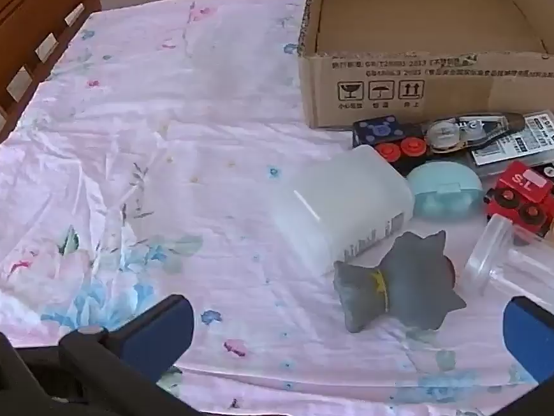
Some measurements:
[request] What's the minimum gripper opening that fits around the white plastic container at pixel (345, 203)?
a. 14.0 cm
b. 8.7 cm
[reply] b
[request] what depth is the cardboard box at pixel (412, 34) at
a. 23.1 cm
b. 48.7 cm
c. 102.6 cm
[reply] b
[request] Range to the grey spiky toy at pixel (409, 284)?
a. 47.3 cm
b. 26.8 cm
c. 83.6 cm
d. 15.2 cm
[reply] b
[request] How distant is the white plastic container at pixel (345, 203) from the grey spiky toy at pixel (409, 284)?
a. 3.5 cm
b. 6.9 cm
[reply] b
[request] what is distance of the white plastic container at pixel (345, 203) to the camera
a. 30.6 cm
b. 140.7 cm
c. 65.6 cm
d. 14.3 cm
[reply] a
